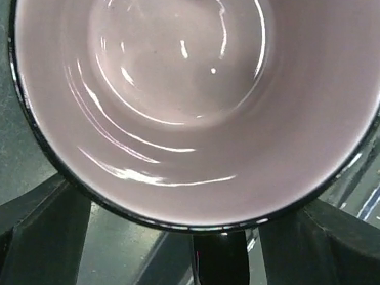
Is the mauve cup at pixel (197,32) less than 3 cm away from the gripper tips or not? no
